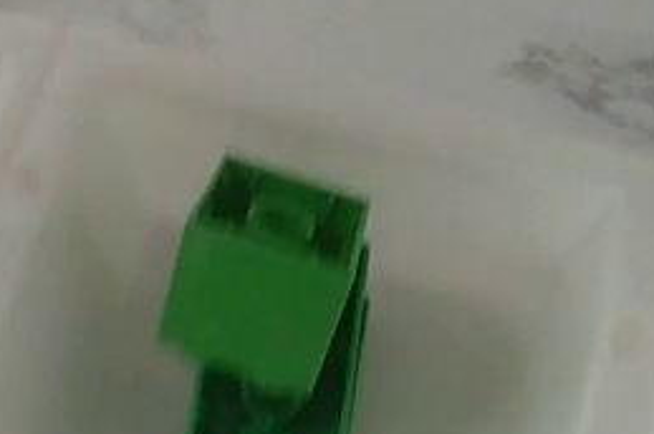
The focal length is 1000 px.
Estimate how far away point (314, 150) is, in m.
0.190
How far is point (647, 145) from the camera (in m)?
0.260
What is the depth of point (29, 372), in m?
0.202
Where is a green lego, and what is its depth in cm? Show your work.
Pixel: (271, 246)
Edge pixels: (230, 369), (294, 178)
Size in the image = √((294 − 230)² + (369 − 178)²) = 201 px
Actual size ≈ 3.9 cm
Depth = focal length × actual size ÷ size in the image = 1000 × 3.9 ÷ 201 = 19.4 cm
